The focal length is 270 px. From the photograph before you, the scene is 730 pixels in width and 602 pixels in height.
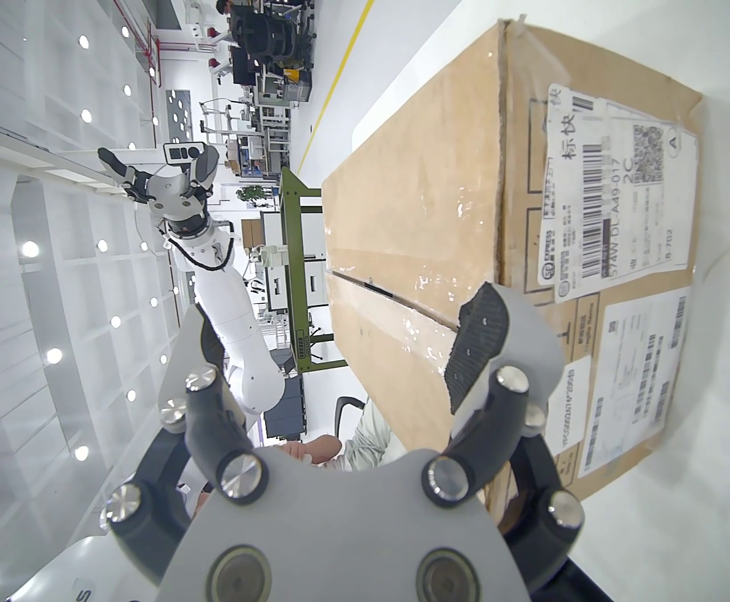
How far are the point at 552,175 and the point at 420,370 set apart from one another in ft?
0.401

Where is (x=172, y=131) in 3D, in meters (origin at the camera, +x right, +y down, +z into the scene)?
(-3.867, -3.376, 5.580)

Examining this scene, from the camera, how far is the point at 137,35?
467.3 cm

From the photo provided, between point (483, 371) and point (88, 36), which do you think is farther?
point (88, 36)

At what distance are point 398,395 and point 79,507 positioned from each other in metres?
6.299

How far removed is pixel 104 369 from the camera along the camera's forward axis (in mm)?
4558

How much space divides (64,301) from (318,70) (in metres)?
5.063

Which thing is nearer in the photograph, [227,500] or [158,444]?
[227,500]

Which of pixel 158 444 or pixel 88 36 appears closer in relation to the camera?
pixel 158 444

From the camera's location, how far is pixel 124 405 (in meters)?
4.835

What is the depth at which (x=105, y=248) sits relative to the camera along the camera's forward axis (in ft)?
15.984

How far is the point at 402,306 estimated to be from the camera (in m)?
0.180

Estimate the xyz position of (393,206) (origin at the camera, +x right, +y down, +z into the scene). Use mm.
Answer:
(24, -53, 171)

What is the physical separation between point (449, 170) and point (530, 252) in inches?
1.91

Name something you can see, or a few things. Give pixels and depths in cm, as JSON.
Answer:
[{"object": "box", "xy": [411, 188], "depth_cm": 14.8}]

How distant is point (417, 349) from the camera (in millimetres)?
168

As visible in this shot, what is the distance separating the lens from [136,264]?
564.0cm

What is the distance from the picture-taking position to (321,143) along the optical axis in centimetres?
341.1
